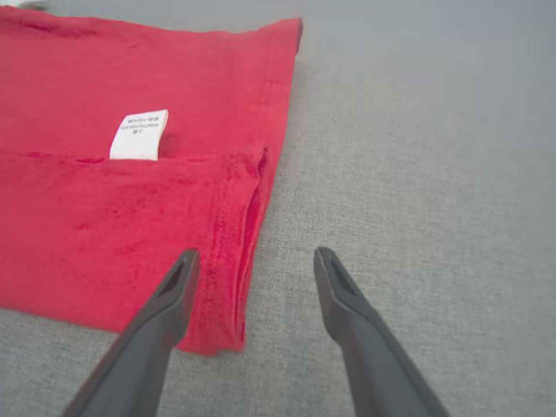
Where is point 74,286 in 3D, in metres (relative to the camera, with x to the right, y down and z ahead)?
(-0.089, 0.034, 0.115)

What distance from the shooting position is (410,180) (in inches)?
6.94

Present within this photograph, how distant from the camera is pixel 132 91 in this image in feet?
0.613

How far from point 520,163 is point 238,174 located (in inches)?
7.63

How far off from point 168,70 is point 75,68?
0.068 m

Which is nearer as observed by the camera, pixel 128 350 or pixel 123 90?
pixel 128 350

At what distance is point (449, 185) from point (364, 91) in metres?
0.099

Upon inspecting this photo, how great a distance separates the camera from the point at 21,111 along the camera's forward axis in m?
0.168

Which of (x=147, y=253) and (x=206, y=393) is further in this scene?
(x=147, y=253)

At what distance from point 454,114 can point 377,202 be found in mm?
123

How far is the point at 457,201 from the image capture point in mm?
171

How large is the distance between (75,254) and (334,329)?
0.382ft

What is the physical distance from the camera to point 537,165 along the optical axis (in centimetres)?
20.6

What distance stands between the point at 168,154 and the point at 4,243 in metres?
0.090

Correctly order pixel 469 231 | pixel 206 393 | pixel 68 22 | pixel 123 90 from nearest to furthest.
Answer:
pixel 206 393 < pixel 469 231 < pixel 123 90 < pixel 68 22

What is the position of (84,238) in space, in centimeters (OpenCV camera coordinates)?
(-9.0, 1.4, 12.4)

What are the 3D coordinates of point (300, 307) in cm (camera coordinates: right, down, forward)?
(1.0, 4.3, 12.3)

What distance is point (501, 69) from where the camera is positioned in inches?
11.04

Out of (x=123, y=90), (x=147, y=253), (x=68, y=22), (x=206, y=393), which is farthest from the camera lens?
(x=68, y=22)

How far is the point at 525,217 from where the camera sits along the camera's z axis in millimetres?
172

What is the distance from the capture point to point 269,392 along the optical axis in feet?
0.341

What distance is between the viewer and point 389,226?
15.4cm

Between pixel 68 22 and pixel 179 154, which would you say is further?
pixel 68 22
